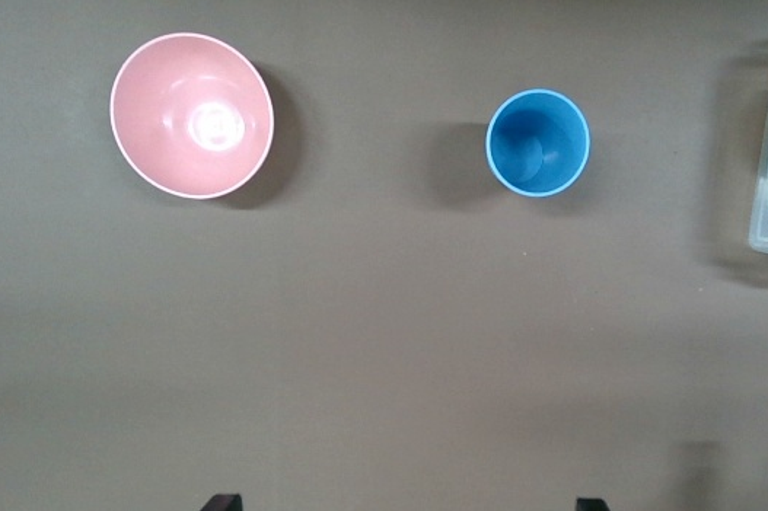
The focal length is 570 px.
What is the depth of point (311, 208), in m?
0.548
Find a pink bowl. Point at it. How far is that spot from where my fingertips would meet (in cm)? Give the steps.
Where the fingertips would meet: pixel (415, 510), depth: about 16.4 cm
Pink bowl: pixel (191, 112), depth: about 51.9 cm
Ahead = object depth - fingertip depth = 51.9 - 16.4 = 35.5 cm
Right of the fingertips: about -23.1 cm
Down from the fingertips: about -23.8 cm
Total distance = sqrt(ahead^2 + right^2 + down^2) = sqrt(35.5^2 + (-23.1)^2 + (-23.8)^2) = 48.6 cm
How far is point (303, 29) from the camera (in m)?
0.521
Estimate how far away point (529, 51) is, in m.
0.537
